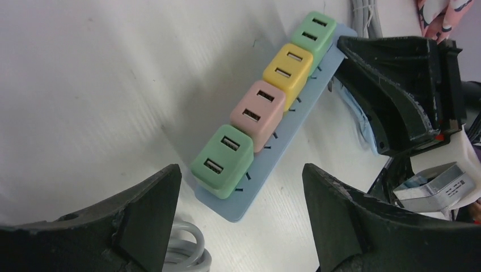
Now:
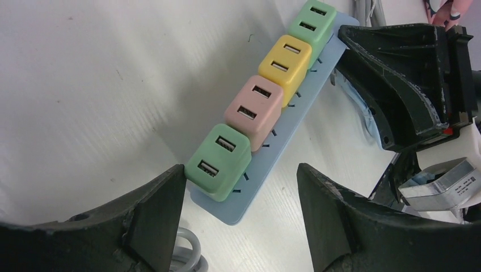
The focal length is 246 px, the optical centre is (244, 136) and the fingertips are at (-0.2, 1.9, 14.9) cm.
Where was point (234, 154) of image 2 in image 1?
[238, 154]
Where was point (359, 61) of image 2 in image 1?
[357, 70]
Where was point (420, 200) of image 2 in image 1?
[413, 202]
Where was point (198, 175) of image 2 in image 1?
[204, 172]
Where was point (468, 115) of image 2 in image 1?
[457, 123]
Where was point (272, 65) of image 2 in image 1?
[276, 71]
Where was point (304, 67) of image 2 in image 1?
[306, 74]
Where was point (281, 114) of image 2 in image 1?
[282, 118]
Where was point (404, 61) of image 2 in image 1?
[399, 71]
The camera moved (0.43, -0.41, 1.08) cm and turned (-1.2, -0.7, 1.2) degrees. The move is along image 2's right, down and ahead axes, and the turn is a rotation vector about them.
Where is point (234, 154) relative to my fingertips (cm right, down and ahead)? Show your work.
Same point in image 1: (238, 154)
Lens distortion: small
With the camera's turn undone = (238, 154) rotated by (1.2, 0.7, -1.2) degrees = (241, 149)
Shift in x = 241 - 234 = 7 px, too small to triangulate
Depth by eye ≈ 14.1 cm
Right of the camera = (x - centre x) * depth / focal length = (234 - 244) * 14.1 / 246 = -0.6 cm
Down from the camera = (y - centre y) * depth / focal length = (154 - 136) * 14.1 / 246 = 1.0 cm
Offset = (right, down, depth) - fingertips = (-0.6, 1.0, 14.1) - (-0.2, 1.9, 14.9) = (-0.4, -0.9, -0.8) cm
Is that point where the fingertips would close? maybe
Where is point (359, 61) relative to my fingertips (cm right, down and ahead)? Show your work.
Same point in image 1: (357, 70)
Lens distortion: small
With the camera's turn undone = (357, 70) rotated by (1.2, 0.7, -1.2) degrees = (360, 62)
Shift in x = 360 - 359 = 1 px, too small to triangulate
Depth by eye ≈ 23.5 cm
Right of the camera ≈ 11.1 cm
Down from the camera ≈ -7.3 cm
Offset = (right, down, depth) - fingertips = (11.1, -7.3, 23.5) - (-0.2, 1.9, 14.9) = (11.3, -9.2, 8.6) cm
Is that point where the fingertips would close? no
